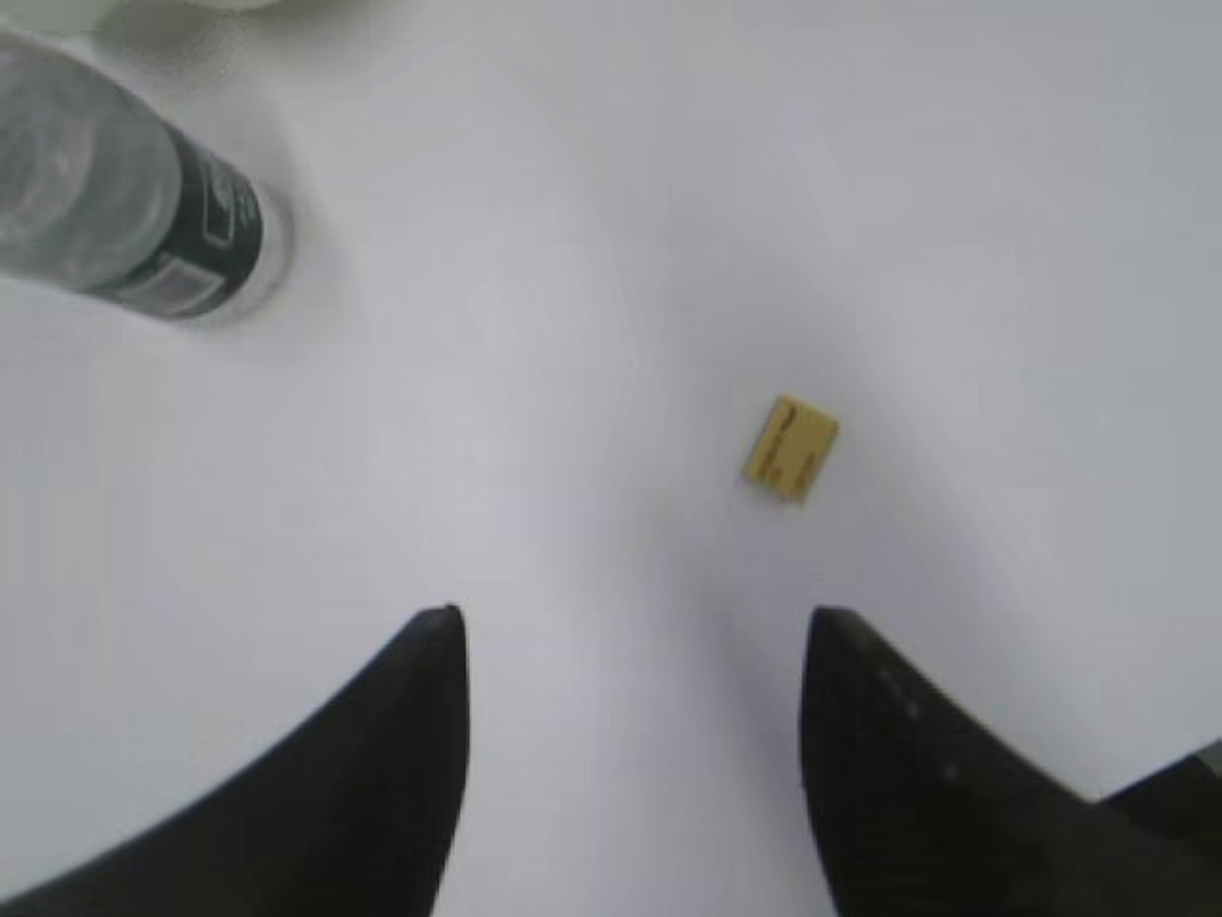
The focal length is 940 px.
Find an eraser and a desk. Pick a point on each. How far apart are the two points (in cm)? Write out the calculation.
Eraser: at (791, 447), depth ≈ 30.9 cm
Desk: at (571, 285), depth ≈ 32.5 cm
Offset in the image plane ≈ 9.2 cm
Depth offset = 32.5 − 30.9 = 1.6 cm
Distance = √(offset in the image plane² + depth offset²) = √(9.2² + 1.6²) = 9.3 cm
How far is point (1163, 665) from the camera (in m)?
0.31
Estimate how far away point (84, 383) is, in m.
0.33
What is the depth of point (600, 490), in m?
0.32
